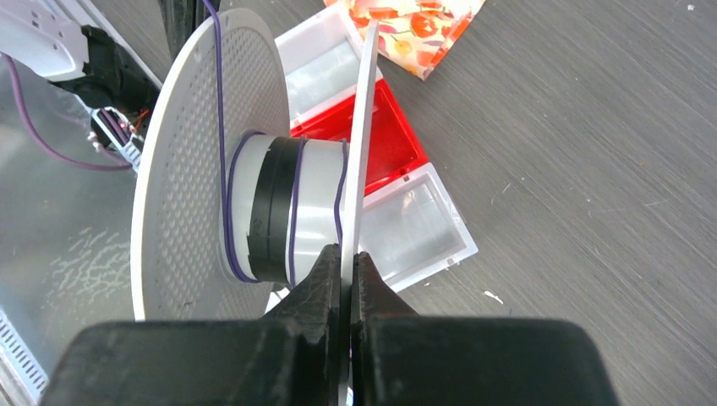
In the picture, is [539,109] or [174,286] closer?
[174,286]

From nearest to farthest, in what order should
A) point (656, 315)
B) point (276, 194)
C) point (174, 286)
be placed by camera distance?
1. point (174, 286)
2. point (276, 194)
3. point (656, 315)

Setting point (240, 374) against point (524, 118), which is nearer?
point (240, 374)

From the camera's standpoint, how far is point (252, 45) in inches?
6.90

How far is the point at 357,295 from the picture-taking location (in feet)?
0.30

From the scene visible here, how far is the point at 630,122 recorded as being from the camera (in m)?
0.48

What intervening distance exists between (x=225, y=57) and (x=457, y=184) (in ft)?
1.35

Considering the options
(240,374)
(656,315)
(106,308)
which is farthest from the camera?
(106,308)

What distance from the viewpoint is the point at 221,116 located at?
0.503 feet

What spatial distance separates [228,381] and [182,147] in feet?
0.38

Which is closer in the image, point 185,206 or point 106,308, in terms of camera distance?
point 185,206

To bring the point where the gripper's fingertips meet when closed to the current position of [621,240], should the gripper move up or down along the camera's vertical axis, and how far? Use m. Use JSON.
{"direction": "down", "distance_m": 0.025}

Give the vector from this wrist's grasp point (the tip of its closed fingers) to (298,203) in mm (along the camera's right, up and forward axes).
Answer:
(-22, 20, 15)

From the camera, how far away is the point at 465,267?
19.88 inches

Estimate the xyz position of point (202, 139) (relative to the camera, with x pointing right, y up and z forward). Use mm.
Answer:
(-59, 27, 142)

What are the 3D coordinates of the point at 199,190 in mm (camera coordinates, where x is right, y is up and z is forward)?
(-61, 7, 144)

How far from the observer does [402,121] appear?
44.5 cm

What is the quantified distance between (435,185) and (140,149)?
465 millimetres

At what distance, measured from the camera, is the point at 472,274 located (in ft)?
1.65

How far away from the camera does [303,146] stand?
0.579ft

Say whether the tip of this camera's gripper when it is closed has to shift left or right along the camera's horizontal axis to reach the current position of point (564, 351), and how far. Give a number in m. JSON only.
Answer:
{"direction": "right", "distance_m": 0.022}

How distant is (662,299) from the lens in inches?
18.30

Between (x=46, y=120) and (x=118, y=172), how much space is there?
0.565 feet

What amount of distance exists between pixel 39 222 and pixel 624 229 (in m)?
0.90

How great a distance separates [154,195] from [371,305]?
79 millimetres

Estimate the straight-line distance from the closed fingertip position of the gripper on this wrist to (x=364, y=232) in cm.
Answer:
37.8

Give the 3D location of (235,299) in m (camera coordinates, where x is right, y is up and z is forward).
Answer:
(-0.060, -0.046, 0.185)
